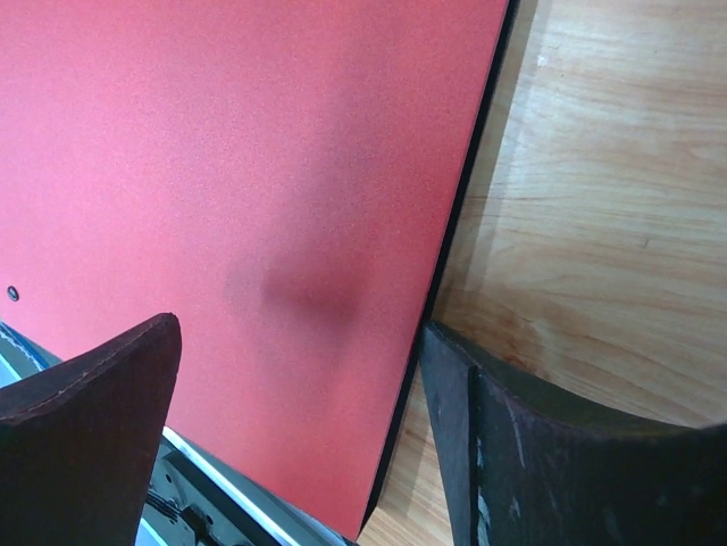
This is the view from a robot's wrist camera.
the surface at (63, 249) or the surface at (631, 132) farther away	the surface at (63, 249)
the surface at (183, 171) depth from viewpoint	16.2cm
the surface at (40, 512) z distance from camera	7.3cm
the surface at (427, 262) camera range	13.4cm
further back: the surface at (673, 223) or the surface at (30, 514)	the surface at (673, 223)
